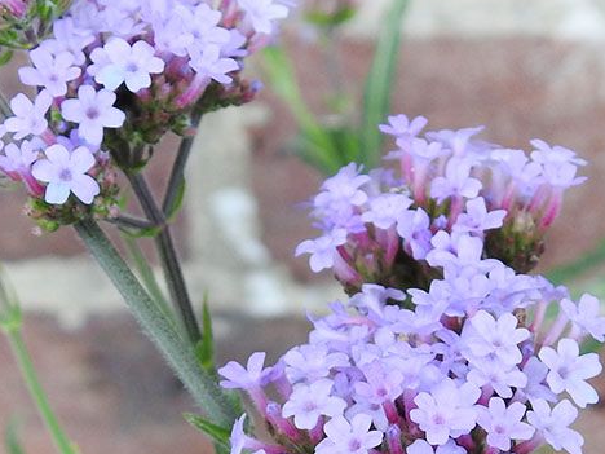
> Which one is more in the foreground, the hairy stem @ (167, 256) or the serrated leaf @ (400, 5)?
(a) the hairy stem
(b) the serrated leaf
(a) the hairy stem
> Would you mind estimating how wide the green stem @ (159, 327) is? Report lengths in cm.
0.3 cm
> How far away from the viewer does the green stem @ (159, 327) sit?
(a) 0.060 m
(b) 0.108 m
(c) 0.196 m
(c) 0.196 m
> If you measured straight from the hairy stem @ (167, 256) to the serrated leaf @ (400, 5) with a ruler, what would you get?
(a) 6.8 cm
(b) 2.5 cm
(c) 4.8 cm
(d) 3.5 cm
(a) 6.8 cm
